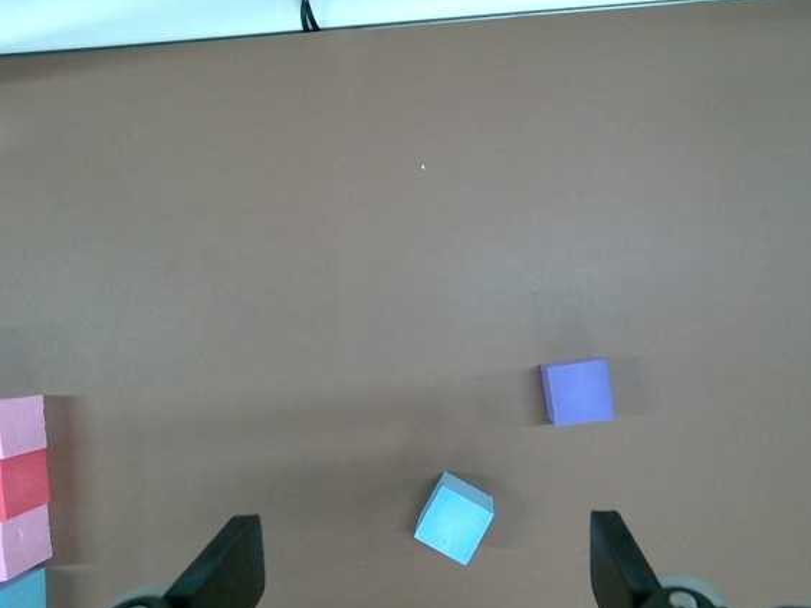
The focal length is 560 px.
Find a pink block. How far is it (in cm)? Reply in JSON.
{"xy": [20, 414], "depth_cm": 59.1}
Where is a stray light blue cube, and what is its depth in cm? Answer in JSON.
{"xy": [457, 512], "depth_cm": 55.0}
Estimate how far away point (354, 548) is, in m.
0.609
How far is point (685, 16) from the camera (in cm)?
61.2
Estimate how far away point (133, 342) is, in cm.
61.7
